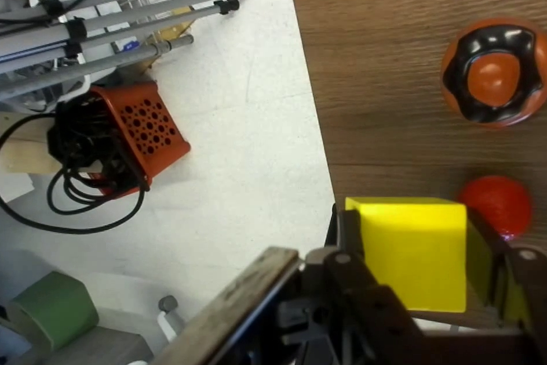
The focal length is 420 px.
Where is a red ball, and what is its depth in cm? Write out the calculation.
Position in the image: (493, 195)
Edges: (475, 180), (529, 225)
Span in the image = √((529 − 475)² + (225 − 180)²) = 70 px
Physical span ≈ 4.2 cm
Depth = focal length × physical span ÷ span in the image = 420 × 4.2 ÷ 70 = 25.2 cm
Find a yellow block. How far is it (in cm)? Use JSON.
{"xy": [414, 227], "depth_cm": 15.5}
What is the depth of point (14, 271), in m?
2.445
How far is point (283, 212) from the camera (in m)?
1.327
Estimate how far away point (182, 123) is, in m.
1.330
